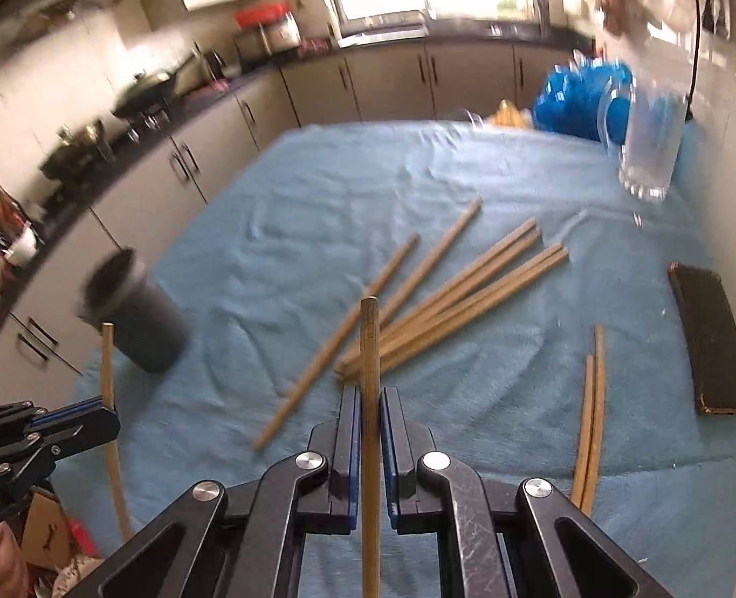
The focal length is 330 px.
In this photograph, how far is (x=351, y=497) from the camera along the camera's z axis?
0.068m

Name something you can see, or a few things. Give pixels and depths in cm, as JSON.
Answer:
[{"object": "loose chopsticks", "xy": [456, 292], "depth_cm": 26.8}]

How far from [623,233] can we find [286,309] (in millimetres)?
366

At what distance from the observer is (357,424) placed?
96mm

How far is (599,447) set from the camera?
16.5 centimetres

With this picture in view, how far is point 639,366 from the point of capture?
19.3 cm

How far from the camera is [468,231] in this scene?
320mm

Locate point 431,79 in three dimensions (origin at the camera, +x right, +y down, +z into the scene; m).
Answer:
(0.276, -0.950, 1.187)

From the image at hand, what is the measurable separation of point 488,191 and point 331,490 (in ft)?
1.208

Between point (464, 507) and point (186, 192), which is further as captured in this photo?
point (186, 192)

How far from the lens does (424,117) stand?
4.434 feet

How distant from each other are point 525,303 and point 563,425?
0.106 m

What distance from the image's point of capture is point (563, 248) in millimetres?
280

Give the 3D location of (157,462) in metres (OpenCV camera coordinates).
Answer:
(-0.178, 0.137, 0.214)

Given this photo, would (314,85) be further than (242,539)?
Yes

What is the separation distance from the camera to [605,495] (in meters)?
0.145

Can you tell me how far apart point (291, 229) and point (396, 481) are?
0.344 meters
